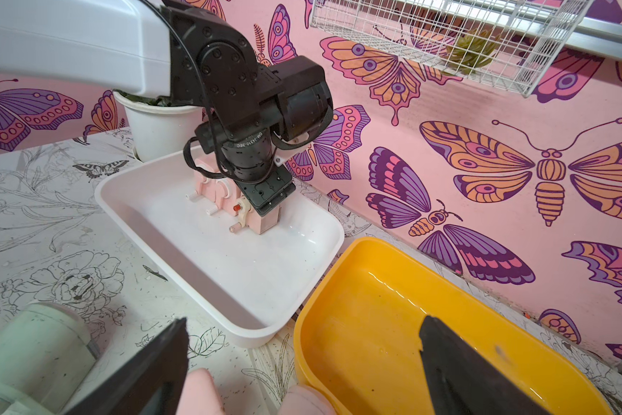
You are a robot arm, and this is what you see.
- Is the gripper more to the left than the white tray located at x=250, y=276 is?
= nope
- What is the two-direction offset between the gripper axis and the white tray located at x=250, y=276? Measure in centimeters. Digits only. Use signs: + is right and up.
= (-9.2, -19.7)
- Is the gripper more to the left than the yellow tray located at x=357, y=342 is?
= yep
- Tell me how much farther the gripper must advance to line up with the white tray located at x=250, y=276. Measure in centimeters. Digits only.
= 23.4
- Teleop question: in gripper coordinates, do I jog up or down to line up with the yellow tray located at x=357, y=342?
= down
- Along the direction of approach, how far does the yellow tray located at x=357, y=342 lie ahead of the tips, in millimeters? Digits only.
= 163
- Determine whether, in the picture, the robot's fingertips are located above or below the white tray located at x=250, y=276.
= below
